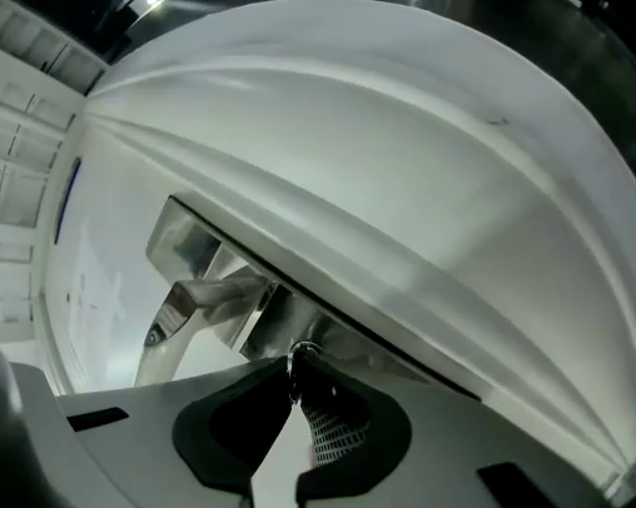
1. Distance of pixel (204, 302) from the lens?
9.8 centimeters
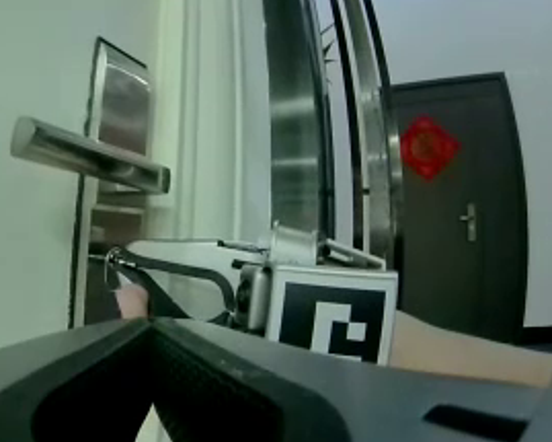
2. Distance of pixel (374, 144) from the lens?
59.9 centimeters
